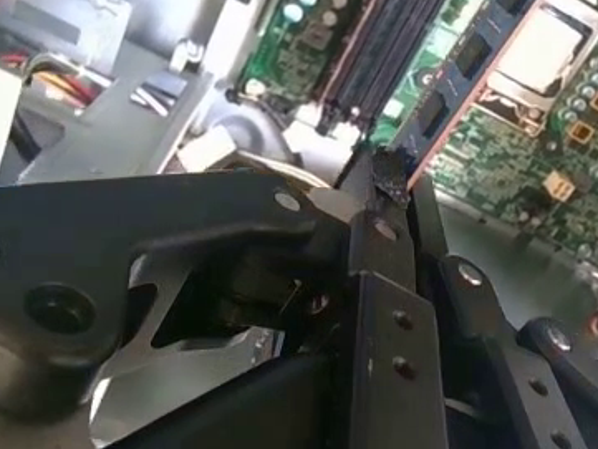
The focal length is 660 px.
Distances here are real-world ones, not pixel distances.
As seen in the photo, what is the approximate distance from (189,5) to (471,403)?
28.0cm

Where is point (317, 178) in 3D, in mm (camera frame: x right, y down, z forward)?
(10, -25, 350)

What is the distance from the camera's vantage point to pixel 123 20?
0.896ft

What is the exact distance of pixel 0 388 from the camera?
68mm

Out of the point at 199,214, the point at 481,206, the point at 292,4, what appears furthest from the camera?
the point at 481,206

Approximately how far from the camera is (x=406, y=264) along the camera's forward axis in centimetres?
11.4

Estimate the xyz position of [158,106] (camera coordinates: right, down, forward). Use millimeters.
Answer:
(-66, -56, 321)

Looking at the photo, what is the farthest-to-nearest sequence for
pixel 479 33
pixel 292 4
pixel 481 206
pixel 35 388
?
1. pixel 481 206
2. pixel 292 4
3. pixel 479 33
4. pixel 35 388

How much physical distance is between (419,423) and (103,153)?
0.611 feet

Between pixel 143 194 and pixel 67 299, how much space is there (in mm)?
25

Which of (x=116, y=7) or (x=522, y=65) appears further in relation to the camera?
(x=522, y=65)

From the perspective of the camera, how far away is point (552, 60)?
303 mm

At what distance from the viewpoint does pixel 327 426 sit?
7.6 centimetres

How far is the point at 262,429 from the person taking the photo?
0.074 metres

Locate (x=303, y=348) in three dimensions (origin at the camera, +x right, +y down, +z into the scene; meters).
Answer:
(0.001, 0.020, 0.106)

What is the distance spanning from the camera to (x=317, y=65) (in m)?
0.319

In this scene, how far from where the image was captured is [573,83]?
0.312 metres

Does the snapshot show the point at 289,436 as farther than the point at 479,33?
No

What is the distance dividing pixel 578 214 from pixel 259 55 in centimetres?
19.2

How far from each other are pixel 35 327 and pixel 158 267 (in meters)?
0.024

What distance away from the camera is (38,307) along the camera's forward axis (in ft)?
0.240

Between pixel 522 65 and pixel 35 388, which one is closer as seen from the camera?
pixel 35 388

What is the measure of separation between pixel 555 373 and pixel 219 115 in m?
0.271
